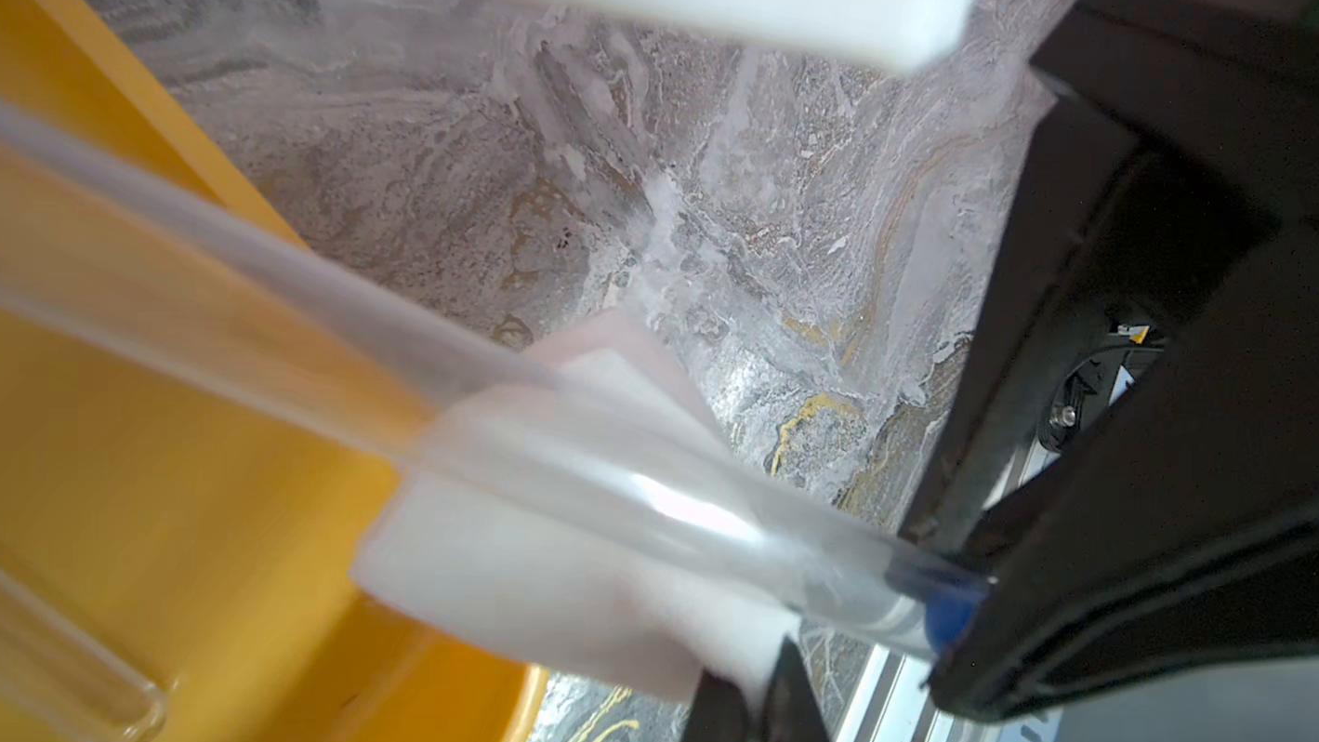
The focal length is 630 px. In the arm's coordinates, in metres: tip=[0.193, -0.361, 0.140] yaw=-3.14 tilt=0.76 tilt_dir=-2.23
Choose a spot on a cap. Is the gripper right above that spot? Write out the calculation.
Cap: at (946, 616)
Going straight down, the gripper lands at: (563, 519)
Offset right in the picture ≈ 0.026 m
Offset up in the picture ≈ 0.006 m, ignoring height (the point only appears below the landing spot because of the viewpoint)
Picture right, in the arm's axes = (cos(yaw), sin(yaw)) = (cos(-3.14), sin(-3.14)) = (-1.000, -0.002)
Picture up, in the arm's axes = (-sin(yaw), cos(yaw)) = (0.002, -1.000)
Move = offset right * picture right + offset up * picture up = 0.026 * (-1.000, -0.002) + 0.006 * (0.002, -1.000) = (-0.026, -0.006) m
New position = tip + move = (0.193, -0.361) + (-0.026, -0.006) = (0.167, -0.367) m
Length of the move = sqrt((-0.026)^2 + (-0.006)^2) = 0.027 m
Lined up (within 0.02 m)? 0.027 >= 0.02, so no
